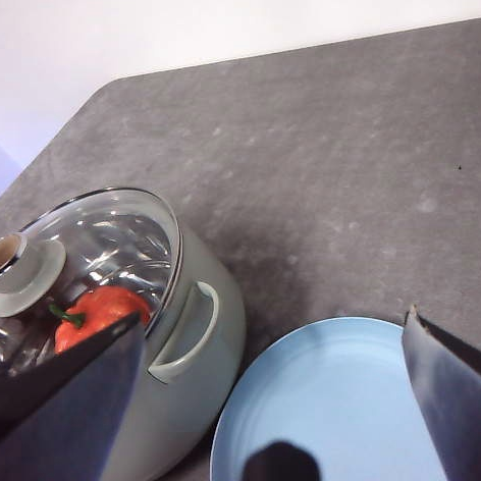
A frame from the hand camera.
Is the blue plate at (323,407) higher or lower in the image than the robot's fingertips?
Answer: lower
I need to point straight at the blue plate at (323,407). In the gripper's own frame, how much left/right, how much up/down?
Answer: 1.6 inches to the right and 7.5 inches down
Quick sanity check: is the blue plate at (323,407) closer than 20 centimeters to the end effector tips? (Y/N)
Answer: N
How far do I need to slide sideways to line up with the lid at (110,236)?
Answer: 6.3 inches to the left
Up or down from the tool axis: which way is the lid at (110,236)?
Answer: down
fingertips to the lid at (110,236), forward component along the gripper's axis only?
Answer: approximately 11.9 inches
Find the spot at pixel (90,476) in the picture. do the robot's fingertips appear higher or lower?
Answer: higher
